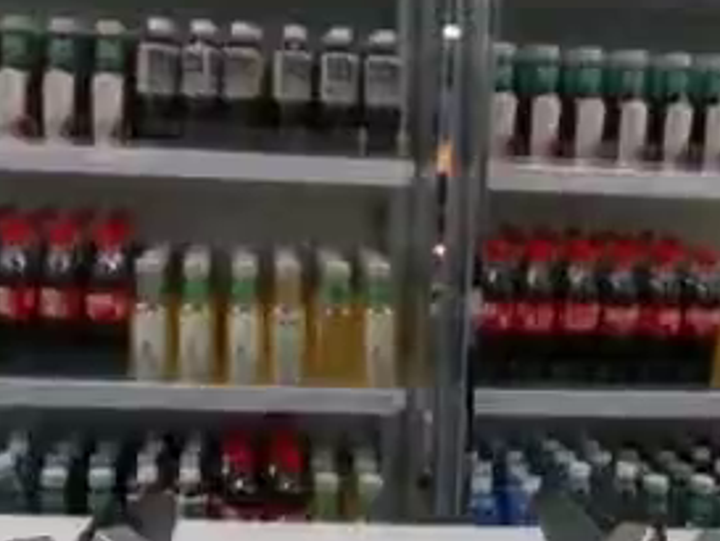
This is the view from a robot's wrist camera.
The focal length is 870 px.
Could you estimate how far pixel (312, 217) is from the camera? The depth is 1.65 metres.
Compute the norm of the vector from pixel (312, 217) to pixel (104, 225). They're about 0.40 metres apart.
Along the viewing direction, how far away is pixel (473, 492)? That's 1.42 metres.
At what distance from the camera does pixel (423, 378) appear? About 1.33 metres.
